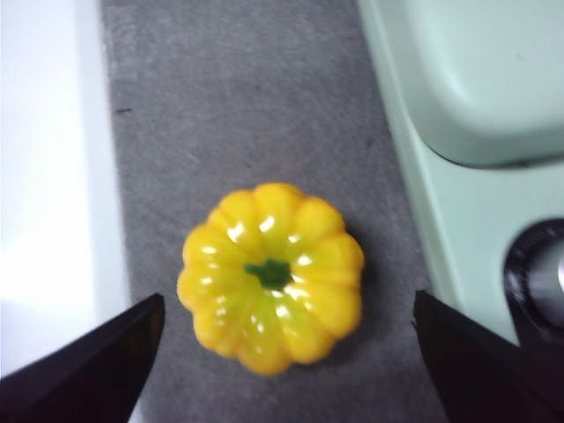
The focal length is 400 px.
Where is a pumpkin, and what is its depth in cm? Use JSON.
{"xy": [270, 278], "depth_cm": 15.6}
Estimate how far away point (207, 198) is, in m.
0.219
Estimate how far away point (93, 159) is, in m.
0.226
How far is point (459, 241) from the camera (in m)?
0.155
